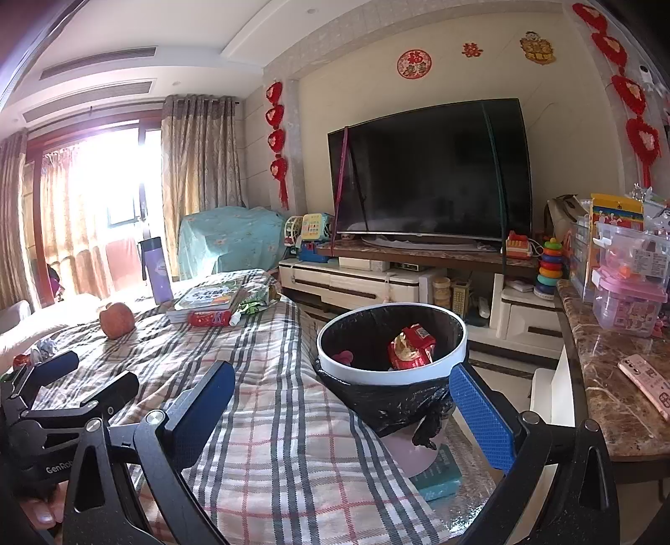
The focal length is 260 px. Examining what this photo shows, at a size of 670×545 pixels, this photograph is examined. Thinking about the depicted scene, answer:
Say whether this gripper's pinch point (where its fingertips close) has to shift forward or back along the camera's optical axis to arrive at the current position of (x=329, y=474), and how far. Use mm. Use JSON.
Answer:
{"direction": "forward", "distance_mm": 35}

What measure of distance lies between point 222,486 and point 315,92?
2365 mm

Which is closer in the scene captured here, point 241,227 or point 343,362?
point 343,362

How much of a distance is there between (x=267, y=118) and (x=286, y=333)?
89.58 inches

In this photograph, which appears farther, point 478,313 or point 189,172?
point 189,172

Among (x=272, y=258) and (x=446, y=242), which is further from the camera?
(x=272, y=258)

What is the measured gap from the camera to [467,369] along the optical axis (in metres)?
0.096

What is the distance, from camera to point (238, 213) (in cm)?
217.5

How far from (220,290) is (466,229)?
1.108 meters

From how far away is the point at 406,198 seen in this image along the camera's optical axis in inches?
52.16

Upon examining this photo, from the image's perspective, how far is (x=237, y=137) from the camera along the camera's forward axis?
2460 mm

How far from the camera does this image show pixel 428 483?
308 mm

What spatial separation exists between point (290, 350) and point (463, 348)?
224 mm

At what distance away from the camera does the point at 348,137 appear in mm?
1426

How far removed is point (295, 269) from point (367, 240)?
0.568m

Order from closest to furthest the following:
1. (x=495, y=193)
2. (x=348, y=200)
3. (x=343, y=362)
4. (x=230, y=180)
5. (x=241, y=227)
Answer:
(x=343, y=362)
(x=495, y=193)
(x=348, y=200)
(x=241, y=227)
(x=230, y=180)

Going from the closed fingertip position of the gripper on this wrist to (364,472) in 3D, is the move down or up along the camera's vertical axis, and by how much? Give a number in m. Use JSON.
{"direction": "down", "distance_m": 0.116}

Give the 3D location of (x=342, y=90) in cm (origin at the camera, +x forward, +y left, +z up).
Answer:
(153.0, -1.5, 148.7)

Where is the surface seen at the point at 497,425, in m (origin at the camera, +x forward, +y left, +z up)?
(0.063, -0.050, -0.044)

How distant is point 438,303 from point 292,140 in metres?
1.764

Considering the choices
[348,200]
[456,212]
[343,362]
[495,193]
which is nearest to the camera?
[343,362]

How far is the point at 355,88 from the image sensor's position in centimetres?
145.7

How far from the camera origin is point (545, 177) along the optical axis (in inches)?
35.29

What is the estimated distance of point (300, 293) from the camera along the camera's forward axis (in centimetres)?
194.0

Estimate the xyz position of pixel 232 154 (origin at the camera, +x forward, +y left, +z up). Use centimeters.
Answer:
(245.8, 122.6, 151.8)

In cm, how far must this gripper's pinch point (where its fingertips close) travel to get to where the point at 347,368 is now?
14.2

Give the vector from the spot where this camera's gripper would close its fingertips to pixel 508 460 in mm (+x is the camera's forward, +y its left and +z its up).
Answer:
(-77, -49, -15)
